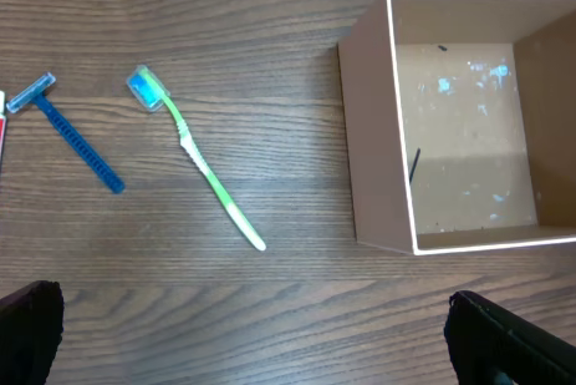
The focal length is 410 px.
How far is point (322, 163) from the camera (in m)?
0.36
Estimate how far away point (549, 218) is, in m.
0.36
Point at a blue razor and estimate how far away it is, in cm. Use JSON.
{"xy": [31, 94], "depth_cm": 32.4}
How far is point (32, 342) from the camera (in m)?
0.08
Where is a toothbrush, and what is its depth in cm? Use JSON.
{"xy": [147, 87], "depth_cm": 34.1}
